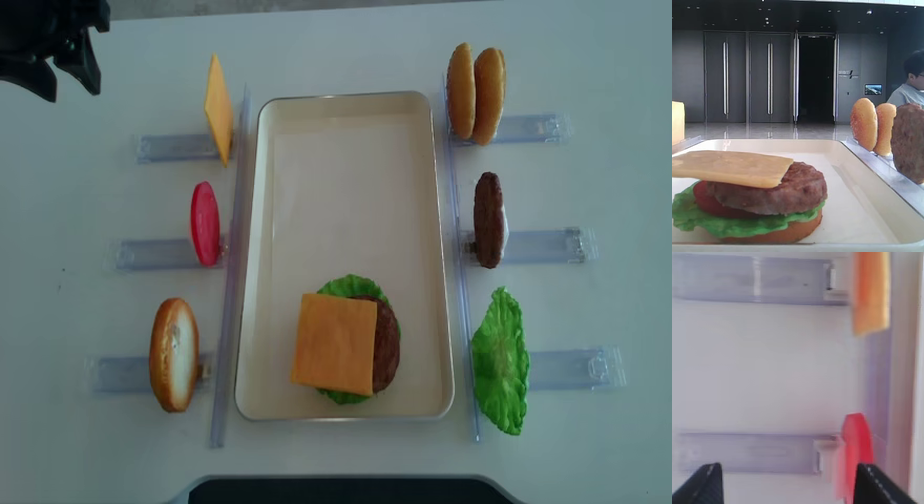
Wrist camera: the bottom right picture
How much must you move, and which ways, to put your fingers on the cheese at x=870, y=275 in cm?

5.1 cm right, 5.1 cm up and 13.7 cm forward, relative to the hand.

